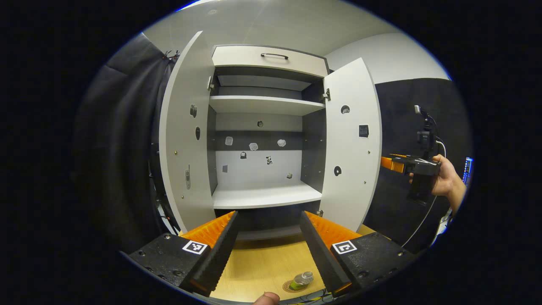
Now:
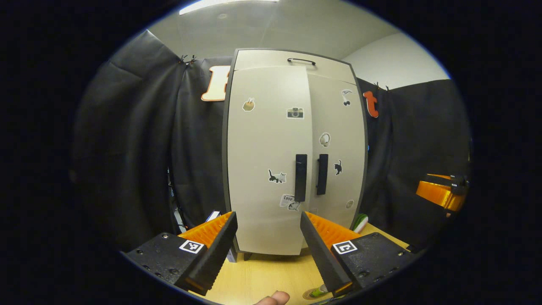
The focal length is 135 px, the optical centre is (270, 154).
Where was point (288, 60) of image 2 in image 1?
[262, 55]
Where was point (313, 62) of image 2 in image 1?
[286, 57]
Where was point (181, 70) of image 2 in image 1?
[163, 65]
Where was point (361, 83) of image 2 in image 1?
hidden
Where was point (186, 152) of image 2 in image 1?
hidden
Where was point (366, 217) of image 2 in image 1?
hidden
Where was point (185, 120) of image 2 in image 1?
hidden
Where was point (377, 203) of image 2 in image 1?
hidden
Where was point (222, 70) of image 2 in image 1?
hidden
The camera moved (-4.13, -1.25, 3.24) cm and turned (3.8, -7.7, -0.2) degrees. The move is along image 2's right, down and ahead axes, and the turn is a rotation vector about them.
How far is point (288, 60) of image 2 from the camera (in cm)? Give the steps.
Same point in image 1: (262, 55)
Lens distortion: too large to triangulate
Estimated depth ≈ 39.8 cm
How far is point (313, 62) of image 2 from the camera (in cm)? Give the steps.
Same point in image 1: (286, 57)
Lens distortion: too large to triangulate
Estimated depth ≈ 39.8 cm
